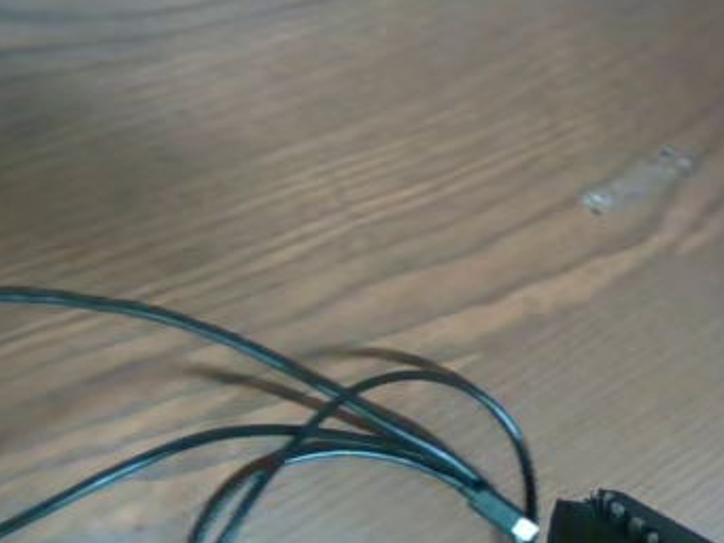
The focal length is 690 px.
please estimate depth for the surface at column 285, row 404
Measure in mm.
From the lens, the surface at column 285, row 404 is about 293 mm away.
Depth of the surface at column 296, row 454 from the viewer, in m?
The surface at column 296, row 454 sits 0.286 m from the camera.
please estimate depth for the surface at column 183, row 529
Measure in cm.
In this image, the depth of the surface at column 183, row 529 is roughly 26.2 cm.
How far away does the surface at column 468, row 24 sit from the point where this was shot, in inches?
From the viewpoint of this photo, the surface at column 468, row 24 is 15.5 in away.
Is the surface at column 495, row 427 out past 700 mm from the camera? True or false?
false
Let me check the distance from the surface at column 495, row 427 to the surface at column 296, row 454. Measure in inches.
A straight line from the surface at column 495, row 427 to the surface at column 296, row 454 would be 3.9 in long.
